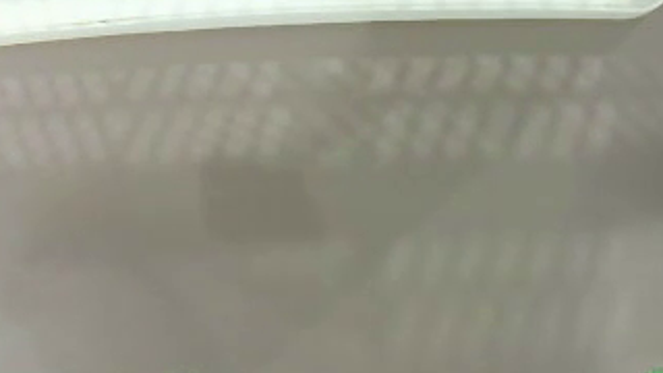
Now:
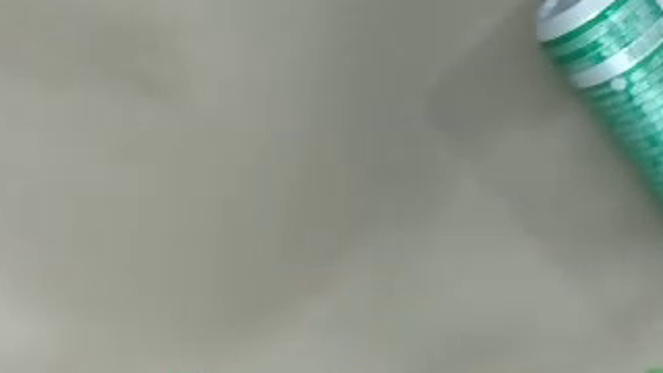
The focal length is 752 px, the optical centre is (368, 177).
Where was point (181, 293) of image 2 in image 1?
out of view
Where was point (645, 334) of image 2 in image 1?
out of view
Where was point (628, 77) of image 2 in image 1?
out of view
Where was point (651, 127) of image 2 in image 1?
out of view
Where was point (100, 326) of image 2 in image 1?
out of view
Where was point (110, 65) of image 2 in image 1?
out of view
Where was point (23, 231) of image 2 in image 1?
out of view
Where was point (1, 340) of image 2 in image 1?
out of view
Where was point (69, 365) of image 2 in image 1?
out of view
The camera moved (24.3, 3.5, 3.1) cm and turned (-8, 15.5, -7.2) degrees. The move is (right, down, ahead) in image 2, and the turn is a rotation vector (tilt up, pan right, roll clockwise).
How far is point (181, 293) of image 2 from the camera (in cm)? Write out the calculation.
In image 1: out of view, so can't triangulate
Depth by eye ≈ 25.8 cm
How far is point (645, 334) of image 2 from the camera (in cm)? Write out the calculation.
In image 1: out of view, so can't triangulate
Depth by eye ≈ 29.3 cm
